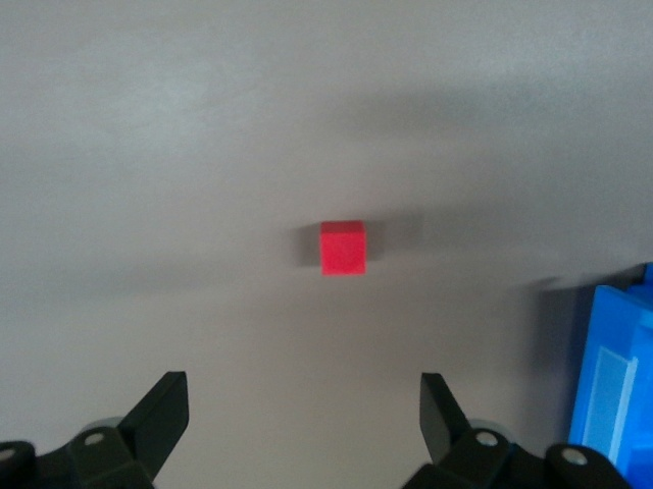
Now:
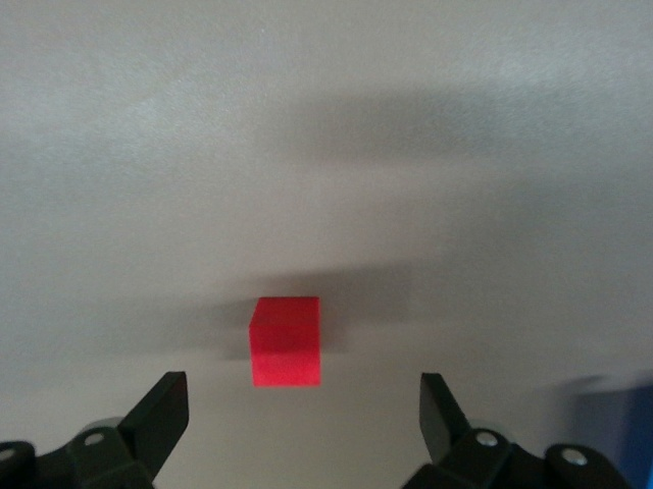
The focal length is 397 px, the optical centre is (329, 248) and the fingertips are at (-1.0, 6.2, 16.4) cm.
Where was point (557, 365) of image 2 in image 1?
[527, 270]
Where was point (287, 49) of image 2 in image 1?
[340, 57]
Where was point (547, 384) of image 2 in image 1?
[520, 284]
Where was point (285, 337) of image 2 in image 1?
[341, 244]
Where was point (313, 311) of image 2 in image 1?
[360, 228]
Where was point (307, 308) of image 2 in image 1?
[356, 227]
